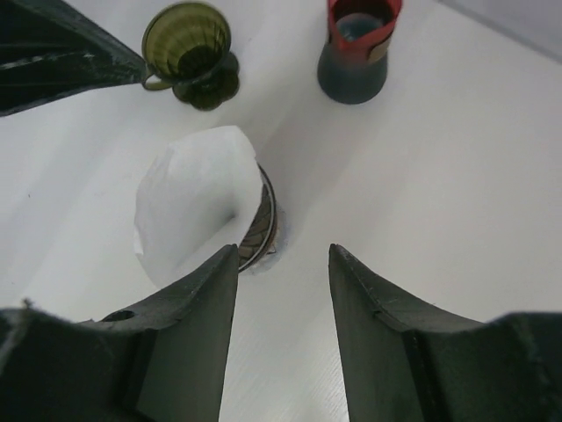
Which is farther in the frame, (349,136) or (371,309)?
(349,136)

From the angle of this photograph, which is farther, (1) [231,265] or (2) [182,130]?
(2) [182,130]

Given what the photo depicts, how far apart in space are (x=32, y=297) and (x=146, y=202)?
1.055 feet

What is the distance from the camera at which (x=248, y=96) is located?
1.503ft

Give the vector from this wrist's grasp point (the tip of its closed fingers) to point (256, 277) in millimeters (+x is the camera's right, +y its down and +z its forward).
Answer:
(-33, 61, 269)

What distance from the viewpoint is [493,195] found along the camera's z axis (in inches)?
16.04

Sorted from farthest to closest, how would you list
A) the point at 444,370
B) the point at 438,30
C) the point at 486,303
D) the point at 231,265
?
the point at 438,30 > the point at 486,303 > the point at 231,265 > the point at 444,370

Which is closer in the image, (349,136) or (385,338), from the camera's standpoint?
(385,338)

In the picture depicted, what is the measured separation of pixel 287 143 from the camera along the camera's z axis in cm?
44.2

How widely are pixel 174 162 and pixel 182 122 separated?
22.3cm

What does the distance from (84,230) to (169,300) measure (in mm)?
433

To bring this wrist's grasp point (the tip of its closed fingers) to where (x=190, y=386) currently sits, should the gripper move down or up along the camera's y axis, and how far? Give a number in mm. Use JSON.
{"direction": "down", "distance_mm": 22}

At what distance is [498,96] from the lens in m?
0.43

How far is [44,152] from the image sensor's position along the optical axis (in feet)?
1.56

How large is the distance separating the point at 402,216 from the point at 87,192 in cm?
41.1

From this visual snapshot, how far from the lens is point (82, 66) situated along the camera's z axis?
0.526 feet

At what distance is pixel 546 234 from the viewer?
0.40m

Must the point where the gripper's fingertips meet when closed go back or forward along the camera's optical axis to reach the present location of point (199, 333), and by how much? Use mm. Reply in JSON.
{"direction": "back", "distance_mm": 65}

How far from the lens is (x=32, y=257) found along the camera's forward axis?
1.481 ft

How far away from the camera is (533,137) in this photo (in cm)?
41.4

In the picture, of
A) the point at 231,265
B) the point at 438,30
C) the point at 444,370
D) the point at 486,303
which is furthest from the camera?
the point at 438,30

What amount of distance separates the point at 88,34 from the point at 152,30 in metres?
0.29

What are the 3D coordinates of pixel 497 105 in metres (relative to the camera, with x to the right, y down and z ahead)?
(0.265, -0.134, 0.425)

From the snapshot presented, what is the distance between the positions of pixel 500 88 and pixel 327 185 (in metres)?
0.25

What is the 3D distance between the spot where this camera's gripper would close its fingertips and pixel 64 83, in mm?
132

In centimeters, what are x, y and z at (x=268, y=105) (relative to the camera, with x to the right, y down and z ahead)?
(-2.2, -14.2, 45.3)

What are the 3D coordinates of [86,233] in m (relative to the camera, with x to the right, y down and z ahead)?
(-0.262, 0.026, 0.449)
